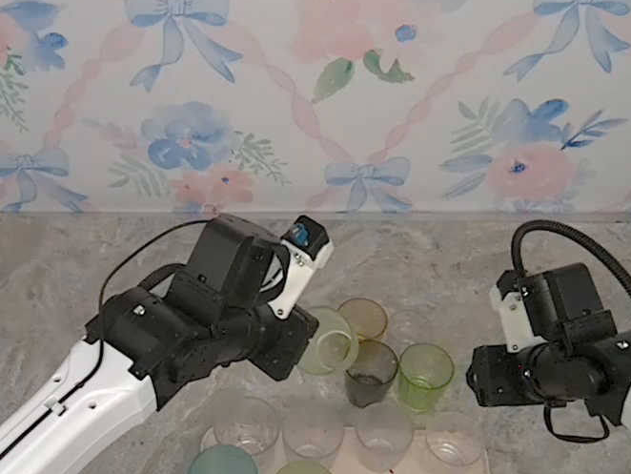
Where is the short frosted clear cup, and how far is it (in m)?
(383, 432), 0.949 m
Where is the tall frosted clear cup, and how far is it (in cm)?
(314, 428), 93.6 cm
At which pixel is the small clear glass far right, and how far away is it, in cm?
(452, 442), 94.7 cm
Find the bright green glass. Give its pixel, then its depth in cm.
(418, 376), 102.9 cm
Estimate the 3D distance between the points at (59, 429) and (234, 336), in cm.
18.0
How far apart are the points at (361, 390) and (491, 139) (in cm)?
48.6
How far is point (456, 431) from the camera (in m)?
0.94
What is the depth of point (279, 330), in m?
0.67
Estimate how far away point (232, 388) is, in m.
1.03
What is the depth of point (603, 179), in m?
1.24
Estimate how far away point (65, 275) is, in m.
1.17
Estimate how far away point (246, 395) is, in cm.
102.6
